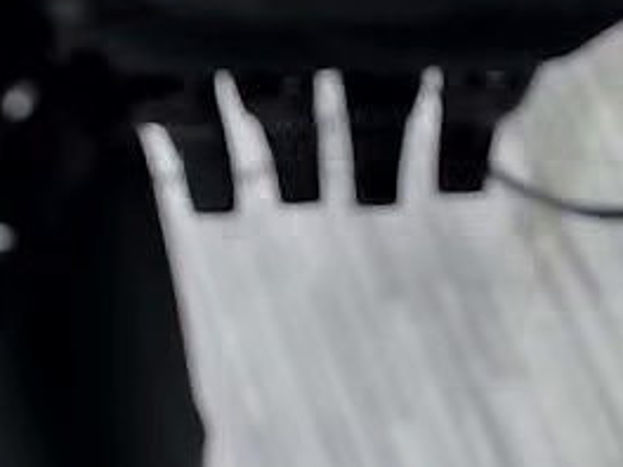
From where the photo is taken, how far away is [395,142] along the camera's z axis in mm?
146

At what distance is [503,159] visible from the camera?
0.623 metres

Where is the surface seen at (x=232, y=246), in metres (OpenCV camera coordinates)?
(-0.086, 0.014, 0.798)

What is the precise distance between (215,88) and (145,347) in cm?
5.1

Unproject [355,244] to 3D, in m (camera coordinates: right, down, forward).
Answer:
(0.045, 0.010, 0.710)

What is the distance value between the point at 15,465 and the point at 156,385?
1.5cm

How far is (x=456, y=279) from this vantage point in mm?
655

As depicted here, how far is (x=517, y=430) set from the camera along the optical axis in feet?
2.082

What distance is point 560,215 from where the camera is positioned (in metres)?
0.601

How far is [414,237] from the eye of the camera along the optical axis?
0.675 m

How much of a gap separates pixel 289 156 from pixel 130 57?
0.076 meters

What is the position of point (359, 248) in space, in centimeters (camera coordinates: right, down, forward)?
(4.9, 1.5, 70.8)

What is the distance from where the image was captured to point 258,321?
31.04 inches

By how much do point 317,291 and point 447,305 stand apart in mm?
144

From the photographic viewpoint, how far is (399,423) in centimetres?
69.9

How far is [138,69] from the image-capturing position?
0.072 m
